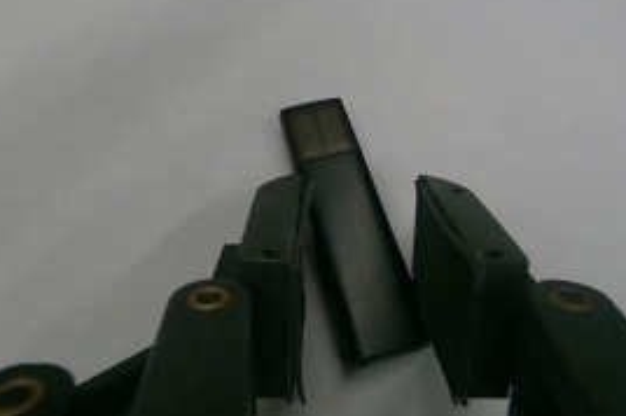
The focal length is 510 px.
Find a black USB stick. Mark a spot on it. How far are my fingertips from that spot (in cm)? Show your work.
Where the fingertips would meet: at (352, 223), depth ≈ 11.4 cm
Black USB stick: at (360, 262), depth ≈ 9.3 cm
Ahead = object depth - fingertip depth = 9.3 - 11.4 = -2.1 cm
Right of the fingertips ≈ 0.0 cm
Down from the fingertips ≈ 0.6 cm
Distance = sqrt(ahead^2 + right^2 + down^2) = sqrt((-2.1)^2 + 0.0^2 + 0.6^2) = 2.2 cm
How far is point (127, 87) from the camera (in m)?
0.13
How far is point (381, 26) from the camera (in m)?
0.14
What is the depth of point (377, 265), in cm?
9.3
